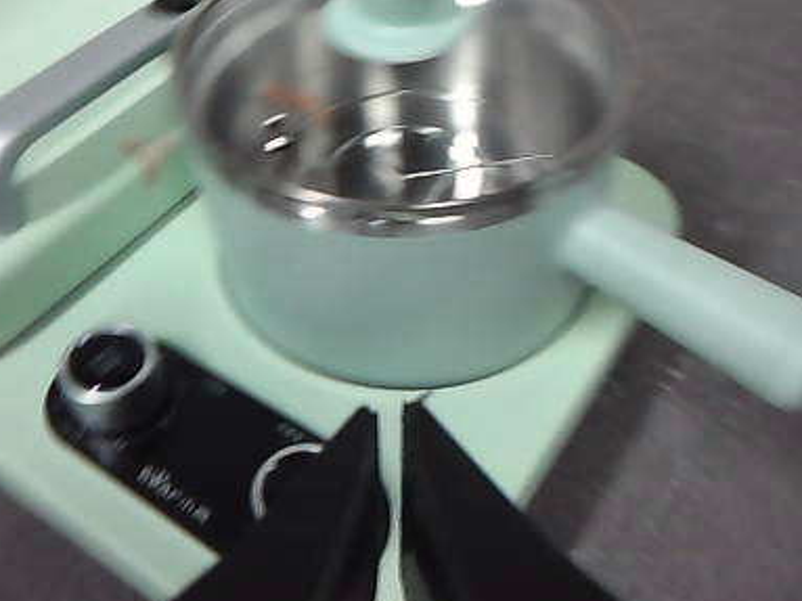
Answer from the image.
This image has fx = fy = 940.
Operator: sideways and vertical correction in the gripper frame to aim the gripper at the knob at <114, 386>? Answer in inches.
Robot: left 3.6, then down 3.8
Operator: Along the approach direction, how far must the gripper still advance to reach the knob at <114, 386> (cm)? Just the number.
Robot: 16.7
